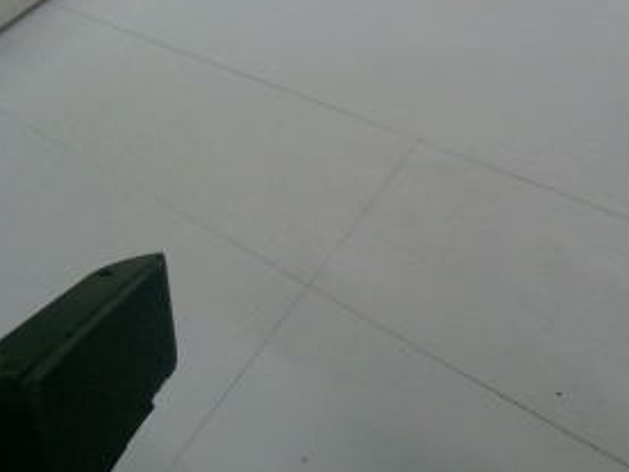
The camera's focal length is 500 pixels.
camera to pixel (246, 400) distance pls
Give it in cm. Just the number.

19.4

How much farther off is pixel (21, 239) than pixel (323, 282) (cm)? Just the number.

5.4

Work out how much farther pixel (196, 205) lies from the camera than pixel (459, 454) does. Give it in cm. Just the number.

8.9

